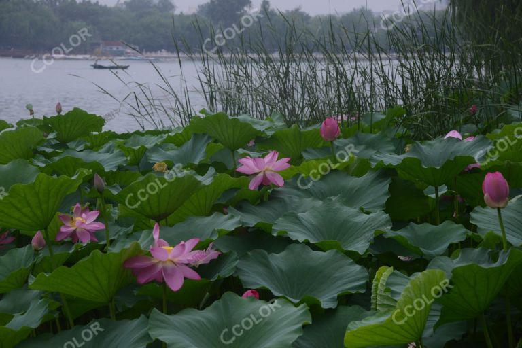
Lengthwise, the large green lotus leaf at x=304, y=274 comes in at around 0.47m.
The width of the pink lotus flower at x=169, y=262 is 0.32m.
To fit around the lotus flower bud at x=495, y=190, the fingers should spread 0.09m.
